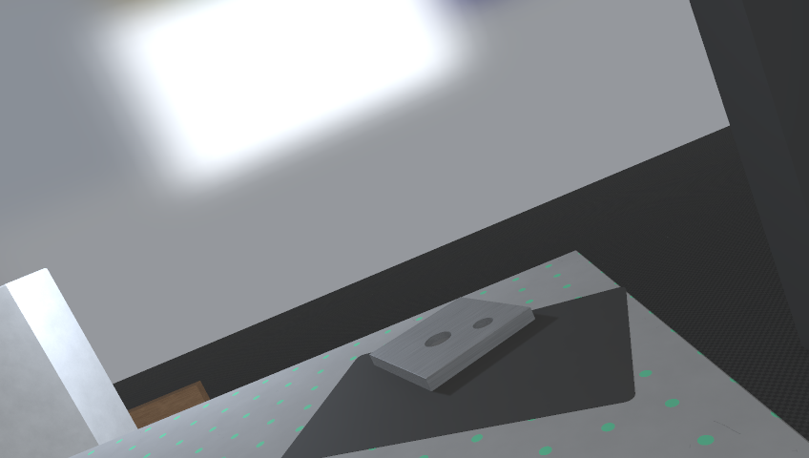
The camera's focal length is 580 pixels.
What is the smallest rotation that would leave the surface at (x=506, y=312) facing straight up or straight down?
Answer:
~0°
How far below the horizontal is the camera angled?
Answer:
~10°
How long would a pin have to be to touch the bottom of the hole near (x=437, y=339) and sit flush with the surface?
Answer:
~10 mm
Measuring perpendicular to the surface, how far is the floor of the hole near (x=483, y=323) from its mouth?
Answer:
~9 mm
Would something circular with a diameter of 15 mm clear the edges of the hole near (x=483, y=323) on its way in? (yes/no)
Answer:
yes
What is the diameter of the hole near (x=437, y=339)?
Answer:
~39 mm
